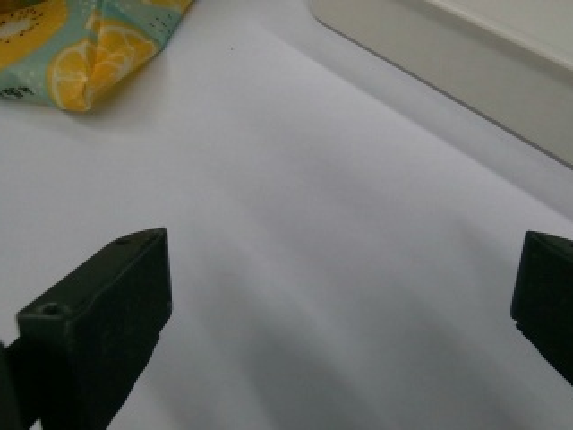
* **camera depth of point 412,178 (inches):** 5.6
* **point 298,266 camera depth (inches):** 5.2
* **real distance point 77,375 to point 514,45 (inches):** 5.6
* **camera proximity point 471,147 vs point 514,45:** point 514,45
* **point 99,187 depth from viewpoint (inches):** 6.0
